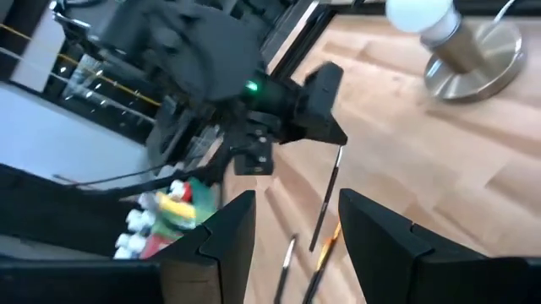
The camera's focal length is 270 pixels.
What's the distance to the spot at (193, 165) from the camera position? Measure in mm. 941 millimetres.
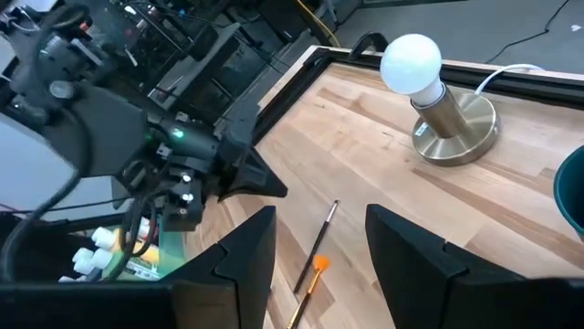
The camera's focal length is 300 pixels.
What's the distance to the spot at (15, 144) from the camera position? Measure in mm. 2815 millimetres.
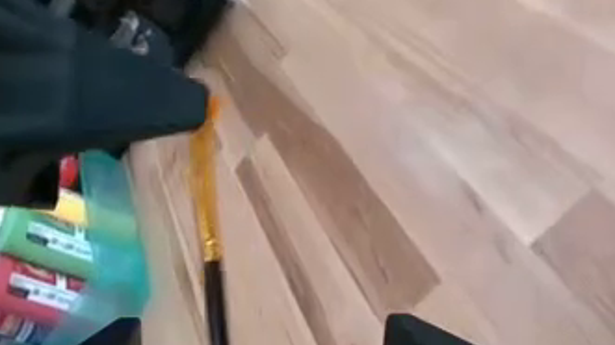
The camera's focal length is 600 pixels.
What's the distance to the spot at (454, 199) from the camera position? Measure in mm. 347 millimetres.
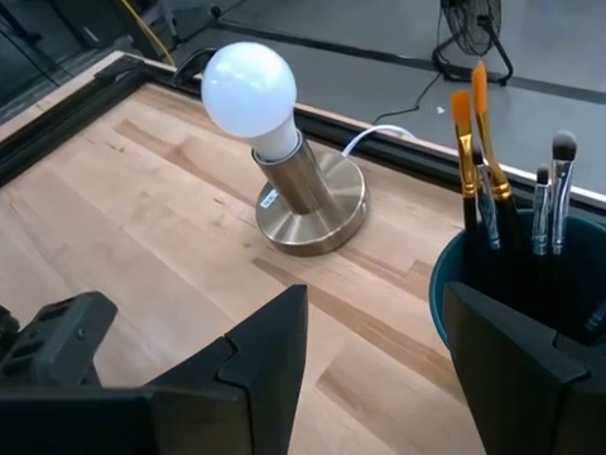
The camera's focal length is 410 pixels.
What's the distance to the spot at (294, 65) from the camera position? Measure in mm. 2235 millimetres.
